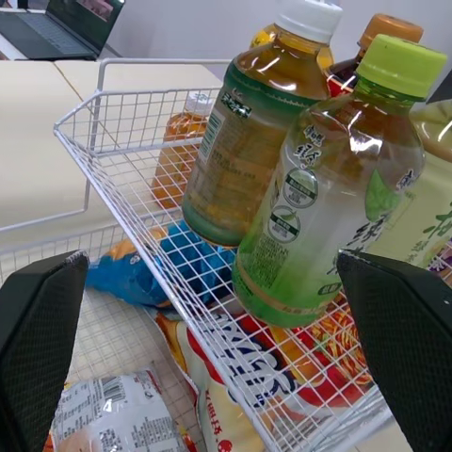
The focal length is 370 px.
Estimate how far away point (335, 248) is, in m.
0.169
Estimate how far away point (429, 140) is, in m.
0.189
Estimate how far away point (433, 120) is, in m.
0.193
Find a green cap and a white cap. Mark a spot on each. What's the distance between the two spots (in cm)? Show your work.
Green cap: at (398, 65), depth ≈ 13.7 cm
White cap: at (198, 104), depth ≈ 40.6 cm
Offset across the image ≈ 10.1 cm
Depth offset = 40.6 − 13.7 = 26.9 cm
Straight-line distance = √(offset across the image² + depth offset²) = √(10.1² + 26.9²) = 28.7 cm
